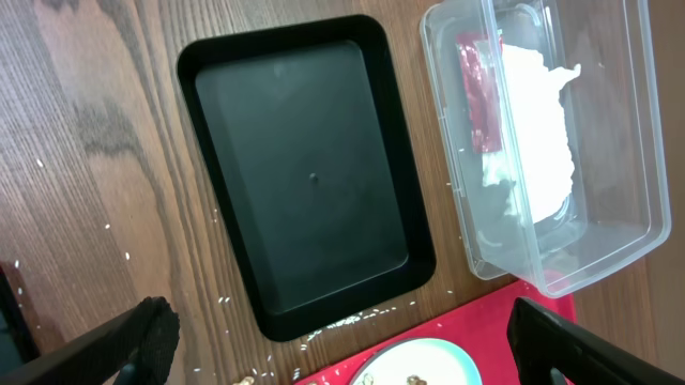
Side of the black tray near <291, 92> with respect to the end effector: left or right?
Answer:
Confirmed: left.
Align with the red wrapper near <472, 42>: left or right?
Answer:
Right!
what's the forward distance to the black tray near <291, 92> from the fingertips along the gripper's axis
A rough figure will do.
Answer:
Roughly 28cm ahead of the tips.
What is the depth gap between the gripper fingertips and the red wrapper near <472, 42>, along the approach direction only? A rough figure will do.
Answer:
That'd be 35cm.
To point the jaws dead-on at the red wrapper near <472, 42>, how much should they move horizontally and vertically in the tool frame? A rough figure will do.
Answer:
It's 14cm to the right and 5cm up.
